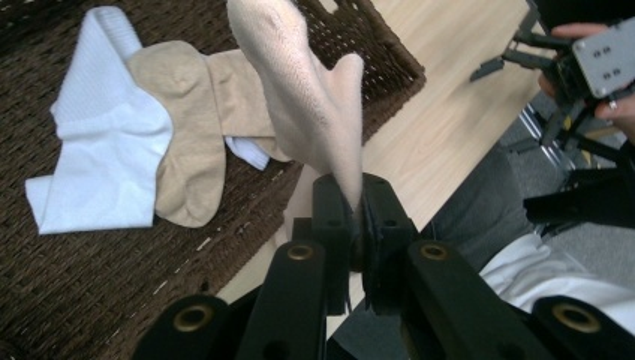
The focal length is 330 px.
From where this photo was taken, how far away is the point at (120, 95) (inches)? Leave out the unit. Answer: 10.8
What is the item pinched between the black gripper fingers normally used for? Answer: It is a sock, worn on the foot for warmth and comfort.
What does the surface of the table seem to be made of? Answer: Light wood or wood-look laminate
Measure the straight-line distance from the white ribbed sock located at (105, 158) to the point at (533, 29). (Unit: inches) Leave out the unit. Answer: 22.6
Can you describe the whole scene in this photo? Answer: A black gripper holds a pale pinkish sock over the edge of a dark brown woven basket, where white and tan socks are lying. The basket rests on a light wood-look table. On the right, a person's hand is next to another black mechanical device, with dark trousers and a grey floor below.
